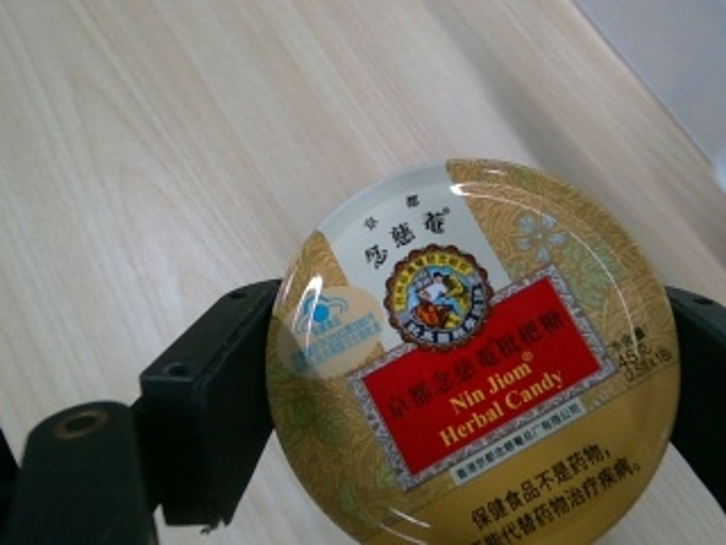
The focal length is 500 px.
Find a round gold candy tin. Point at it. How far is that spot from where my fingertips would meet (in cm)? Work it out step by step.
Where the fingertips would meet: pixel (451, 301), depth ~ 11.2 cm
Round gold candy tin: pixel (475, 366), depth ~ 7.1 cm
Ahead = object depth - fingertip depth = 7.1 - 11.2 = -4.1 cm
Right of the fingertips ~ 0.0 cm
Down from the fingertips ~ 0.7 cm
Distance = sqrt(ahead**2 + right**2 + down**2) = sqrt((-4.1)**2 + 0.0**2 + 0.7**2) = 4.2 cm
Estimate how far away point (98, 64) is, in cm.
17.4
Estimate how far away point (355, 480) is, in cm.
6.9
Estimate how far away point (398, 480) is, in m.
0.069
